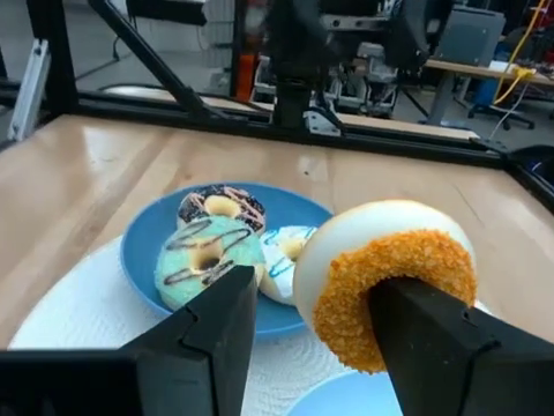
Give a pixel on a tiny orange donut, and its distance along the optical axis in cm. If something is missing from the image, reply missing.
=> 350,303, 9.3cm
